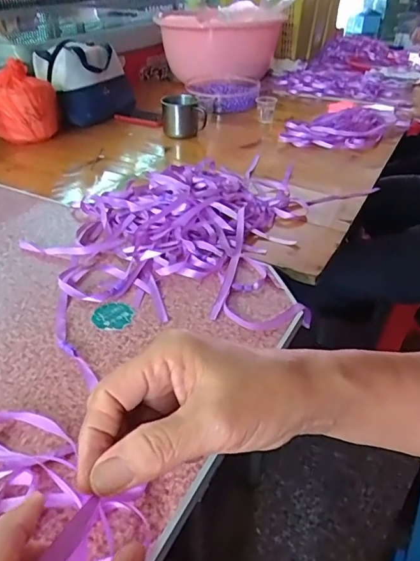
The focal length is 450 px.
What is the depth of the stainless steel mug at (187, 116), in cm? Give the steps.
Edge pixels: (161, 116), (207, 116)
Real size ≈ 10.6 cm
Apparent size = 207 - 161 = 46 px
Depth = focal length × real size / apparent size = 450 × 10.6 / 46 = 103.7 cm
